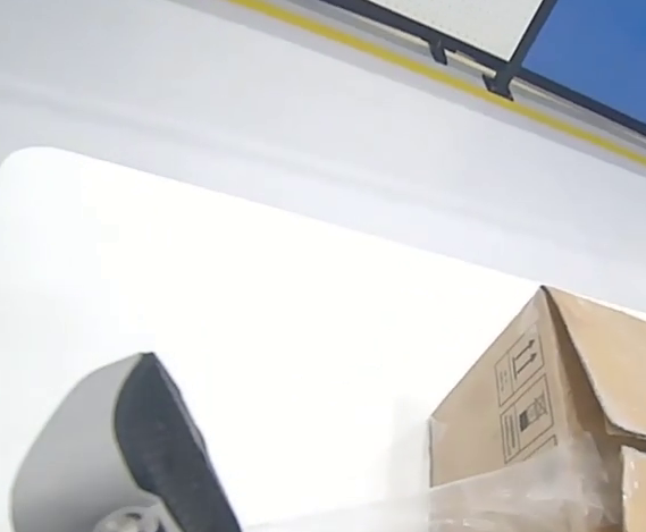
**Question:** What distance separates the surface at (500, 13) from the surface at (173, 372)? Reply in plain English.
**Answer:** Estimated: 232 cm.

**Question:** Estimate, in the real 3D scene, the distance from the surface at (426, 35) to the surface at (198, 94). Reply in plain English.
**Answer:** Best guess: 114 cm.

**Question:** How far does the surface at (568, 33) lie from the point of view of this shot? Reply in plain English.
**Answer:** About 231 cm.

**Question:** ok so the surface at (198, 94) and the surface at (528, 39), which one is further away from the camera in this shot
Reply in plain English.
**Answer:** My answer is the surface at (528, 39).

